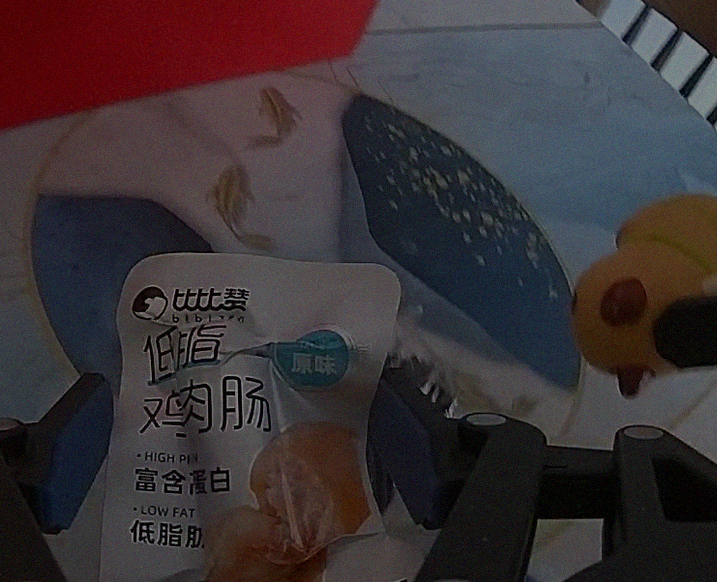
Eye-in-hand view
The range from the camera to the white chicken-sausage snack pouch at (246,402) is 0.150 m.
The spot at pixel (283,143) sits 0.335 m from the camera.
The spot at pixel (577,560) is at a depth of 0.249 m.
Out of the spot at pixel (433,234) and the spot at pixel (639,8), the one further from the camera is the spot at pixel (639,8).
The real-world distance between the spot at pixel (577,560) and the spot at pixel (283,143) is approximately 0.224 m.
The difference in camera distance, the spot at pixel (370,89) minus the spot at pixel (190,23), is 0.096 m.
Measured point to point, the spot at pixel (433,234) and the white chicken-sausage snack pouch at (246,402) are 0.198 m apart.
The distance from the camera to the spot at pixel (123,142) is 0.295 m.
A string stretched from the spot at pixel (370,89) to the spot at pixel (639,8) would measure 0.757 m.
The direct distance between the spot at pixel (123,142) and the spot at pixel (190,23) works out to 0.061 m.
